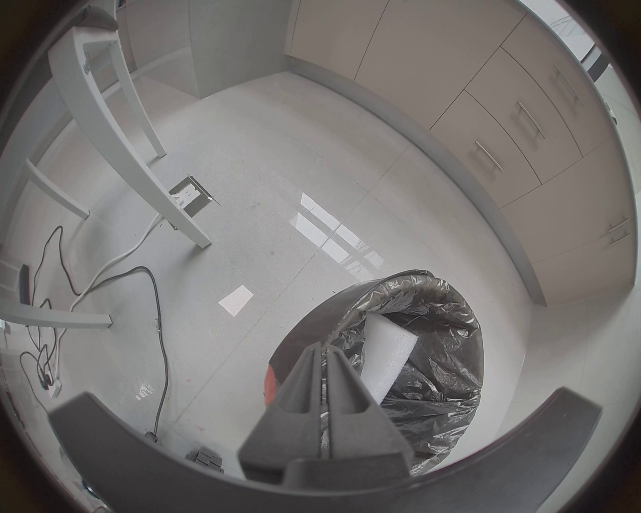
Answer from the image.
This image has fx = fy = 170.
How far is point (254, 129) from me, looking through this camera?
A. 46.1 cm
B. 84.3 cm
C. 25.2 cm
A.
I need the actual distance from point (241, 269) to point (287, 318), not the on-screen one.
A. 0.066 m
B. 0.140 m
B.
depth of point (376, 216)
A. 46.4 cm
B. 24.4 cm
A.
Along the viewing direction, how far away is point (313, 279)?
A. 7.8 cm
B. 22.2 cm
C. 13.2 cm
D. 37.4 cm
D.
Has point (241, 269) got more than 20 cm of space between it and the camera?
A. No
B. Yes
B.
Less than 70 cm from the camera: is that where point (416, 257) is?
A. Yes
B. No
A.
